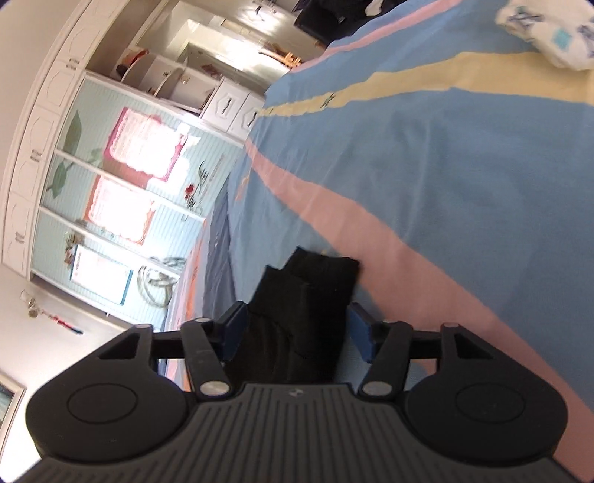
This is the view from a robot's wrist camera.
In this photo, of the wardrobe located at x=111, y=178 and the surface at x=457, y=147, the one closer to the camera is the surface at x=457, y=147.
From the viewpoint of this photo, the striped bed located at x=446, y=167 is 5.5 inches away.
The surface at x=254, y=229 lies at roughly 17.5 inches from the camera.
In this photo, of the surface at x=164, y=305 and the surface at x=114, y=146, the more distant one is the surface at x=164, y=305.
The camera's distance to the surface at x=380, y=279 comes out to 6.2 inches.
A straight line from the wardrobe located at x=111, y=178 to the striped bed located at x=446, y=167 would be 95.1 inches long.
